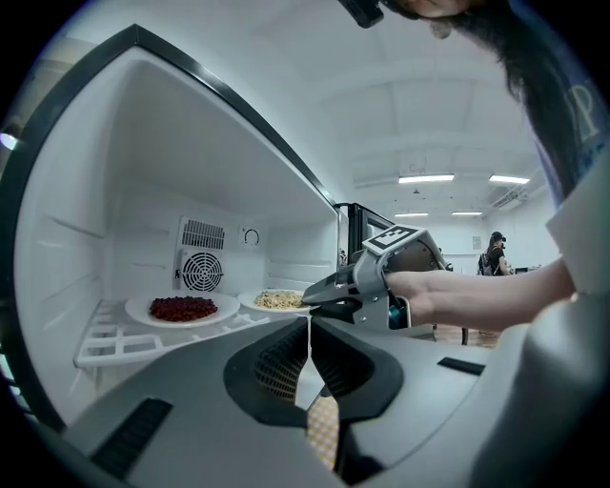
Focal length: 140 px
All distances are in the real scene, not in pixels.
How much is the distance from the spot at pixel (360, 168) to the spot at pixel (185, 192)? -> 399.8 centimetres
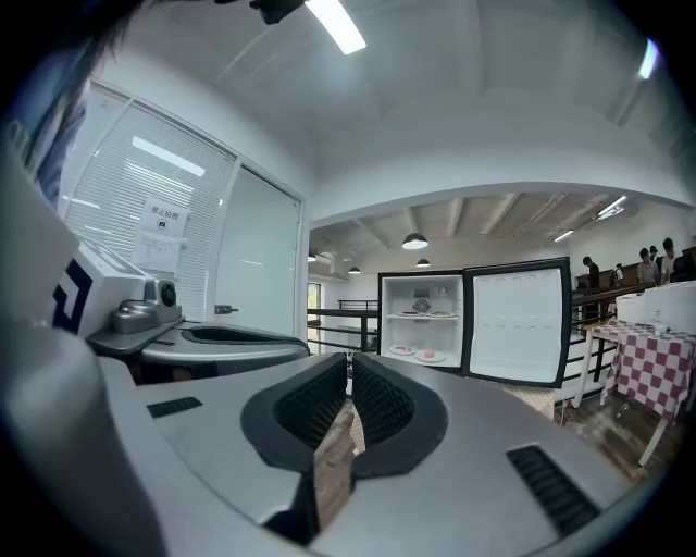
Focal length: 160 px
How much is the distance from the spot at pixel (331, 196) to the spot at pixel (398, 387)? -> 229.7 centimetres
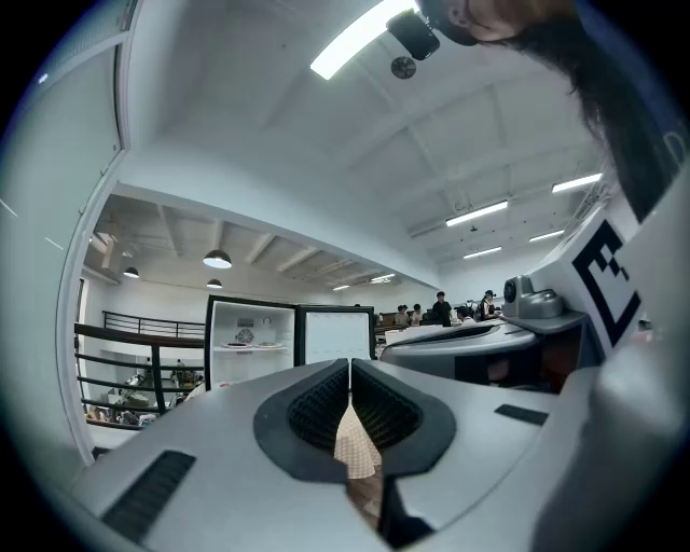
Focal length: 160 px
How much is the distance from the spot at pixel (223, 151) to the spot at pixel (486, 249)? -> 659.8 centimetres
